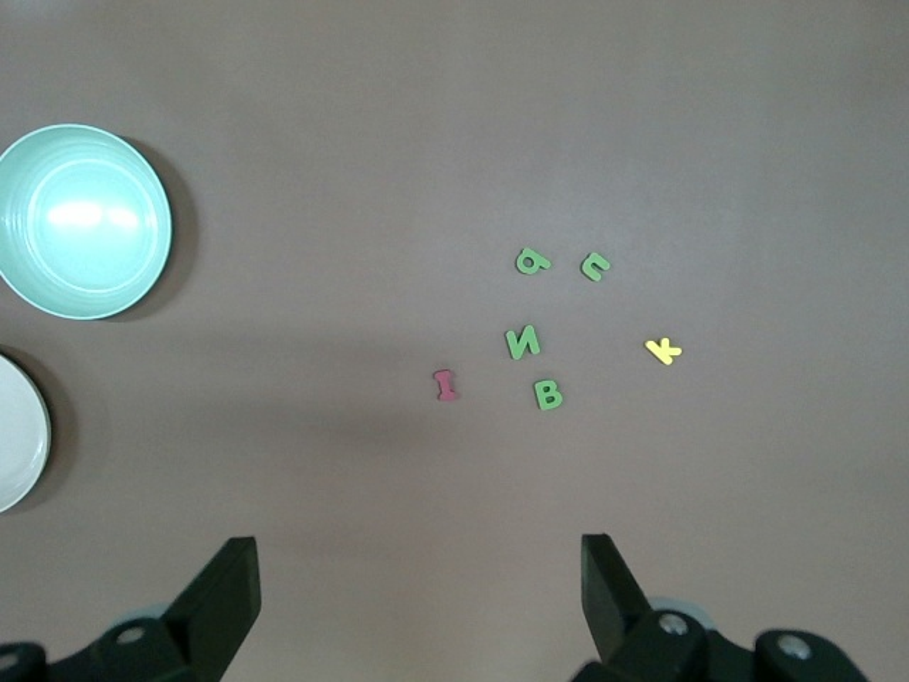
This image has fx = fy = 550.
camera range to the small green letter at (547, 390): 0.586 m.
lateral correction for the small green letter at (547, 390): Right.
